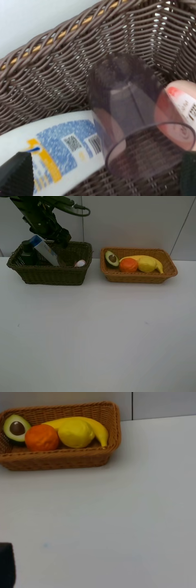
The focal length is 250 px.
Q1. Point (100,487) — depth? Reply in plain English.
A1. Close to 514 mm.

Q2. From this vantage point, how far off is point (147,415)? Reply in plain English.
A2. Roughly 659 mm.

Q3. The orange-tan basket @ (57,459) — depth? Reply in plain English.
A3. It's roughly 517 mm from the lens.

Q4. Please tell me the depth of point (70,554) as seen from the camera. Reply in plain English.
A4. Somewhere near 415 mm.

Q5. What's the straight distance from point (94,528) over to point (35,506)? Reply in plain English.
A5. My estimate is 135 mm.

Q6. Find the depth of point (151,491). Reply in plain English.
A6. Roughly 490 mm.

Q7. In three-dimensional space, how far apart are point (100,487) and the orange-tan basket @ (57,459)? Reply in plain English.
A7. approx 107 mm

